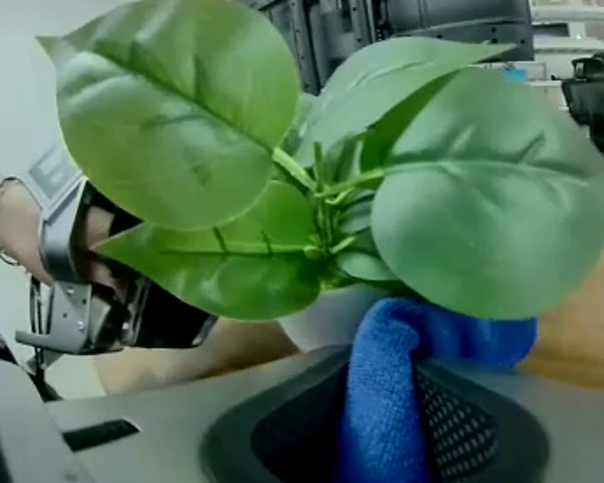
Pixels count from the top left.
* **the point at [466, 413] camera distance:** 5.9cm
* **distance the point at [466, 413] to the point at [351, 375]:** 4.3cm
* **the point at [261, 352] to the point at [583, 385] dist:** 23.4cm
